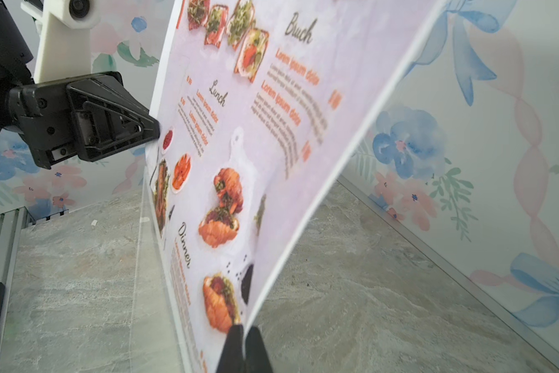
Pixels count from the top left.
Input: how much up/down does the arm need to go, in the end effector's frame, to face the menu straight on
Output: up: 93 mm
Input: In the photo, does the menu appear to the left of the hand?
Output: no
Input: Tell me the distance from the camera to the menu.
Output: 99 mm
